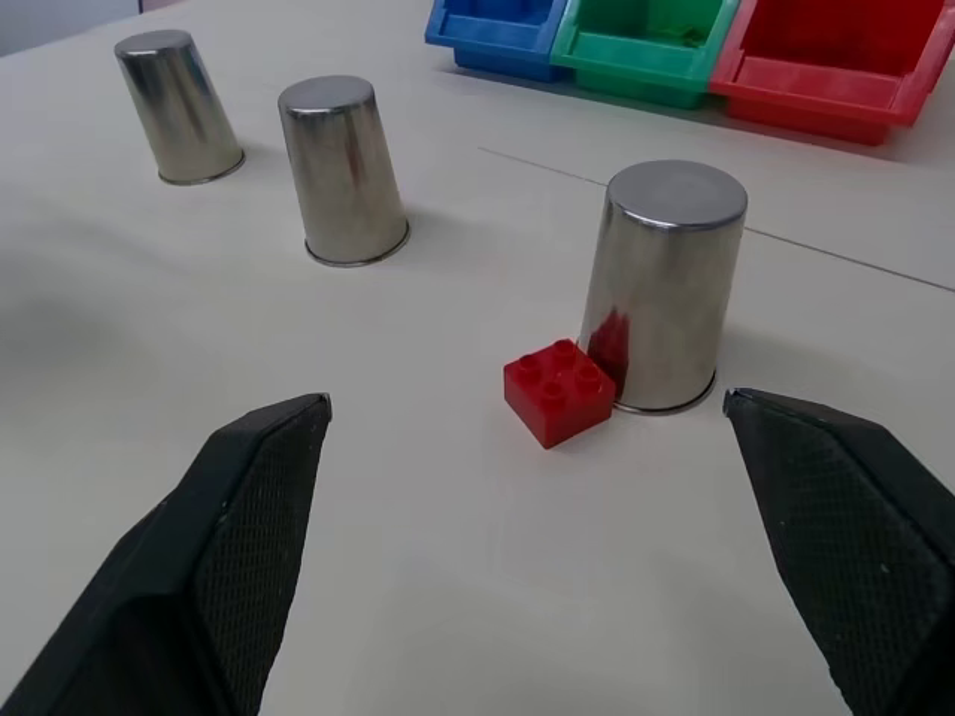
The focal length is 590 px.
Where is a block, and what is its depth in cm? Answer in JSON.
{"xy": [560, 391], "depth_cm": 21.4}
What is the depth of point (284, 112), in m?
0.275
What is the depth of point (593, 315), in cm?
22.7
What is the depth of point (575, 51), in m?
0.438
